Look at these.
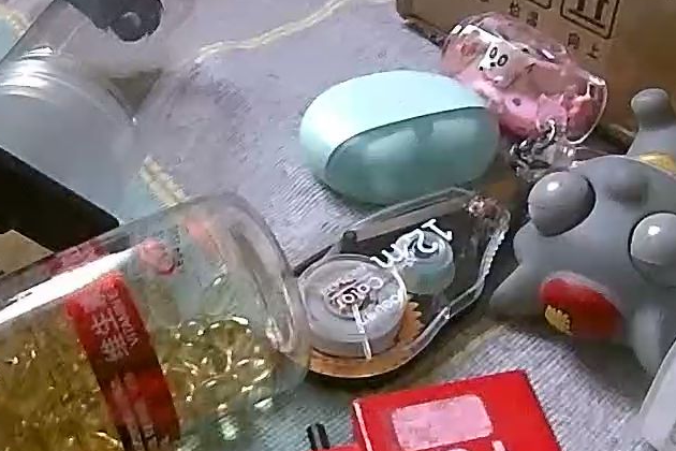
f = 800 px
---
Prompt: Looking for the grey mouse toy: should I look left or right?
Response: Right.

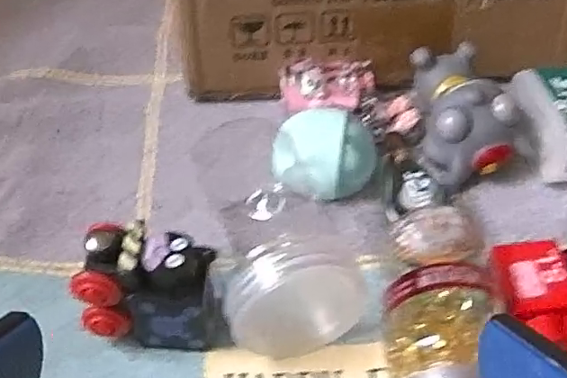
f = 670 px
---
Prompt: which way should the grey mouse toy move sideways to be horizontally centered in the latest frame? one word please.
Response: Left.

